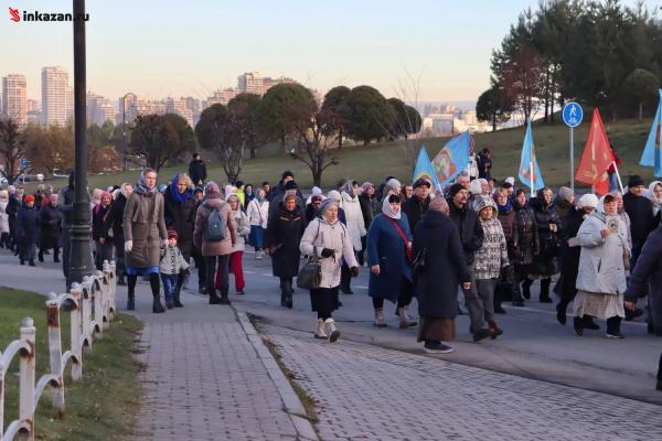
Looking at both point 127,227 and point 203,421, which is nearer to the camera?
point 203,421

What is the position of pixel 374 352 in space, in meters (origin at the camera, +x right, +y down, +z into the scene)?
(0.47, 1.43, 12.20)

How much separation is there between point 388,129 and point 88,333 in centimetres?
7017

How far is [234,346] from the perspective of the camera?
1153cm

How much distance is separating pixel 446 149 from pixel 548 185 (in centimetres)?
2277

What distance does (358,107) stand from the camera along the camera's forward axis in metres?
77.6

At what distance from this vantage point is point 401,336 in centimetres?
1366

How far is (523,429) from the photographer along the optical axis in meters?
8.41

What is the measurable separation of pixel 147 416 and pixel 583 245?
23.6 feet

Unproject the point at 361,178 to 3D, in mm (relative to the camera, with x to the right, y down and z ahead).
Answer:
(1693, -2370, 62875)

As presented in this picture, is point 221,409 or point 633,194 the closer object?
point 221,409

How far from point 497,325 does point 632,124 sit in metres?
58.6

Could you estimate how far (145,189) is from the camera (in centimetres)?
1435

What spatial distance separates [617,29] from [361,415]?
71956 mm

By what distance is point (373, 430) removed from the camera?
7852 mm

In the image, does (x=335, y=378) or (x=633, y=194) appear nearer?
(x=335, y=378)

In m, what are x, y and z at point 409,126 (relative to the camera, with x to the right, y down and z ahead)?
(4.85, -5.80, 69.25)

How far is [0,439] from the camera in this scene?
534 centimetres

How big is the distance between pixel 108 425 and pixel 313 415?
1594 mm

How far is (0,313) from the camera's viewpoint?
42.9 ft

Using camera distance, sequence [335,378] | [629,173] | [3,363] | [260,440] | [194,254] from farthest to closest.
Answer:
[629,173] → [194,254] → [335,378] → [260,440] → [3,363]

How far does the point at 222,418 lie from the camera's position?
25.6 feet

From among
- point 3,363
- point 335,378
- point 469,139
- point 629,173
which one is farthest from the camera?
point 629,173
